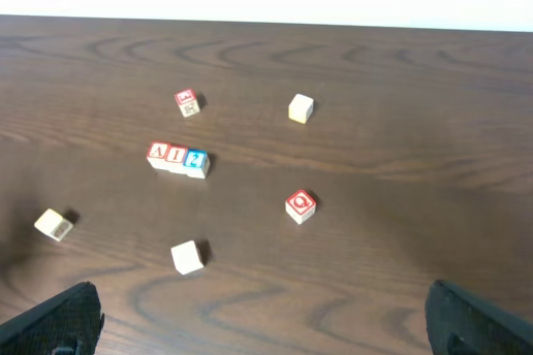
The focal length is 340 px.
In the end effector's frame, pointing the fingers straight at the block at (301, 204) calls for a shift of 5.6 cm to the right and 14.2 cm down.
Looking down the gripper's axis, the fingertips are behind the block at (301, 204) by 32.9 cm.
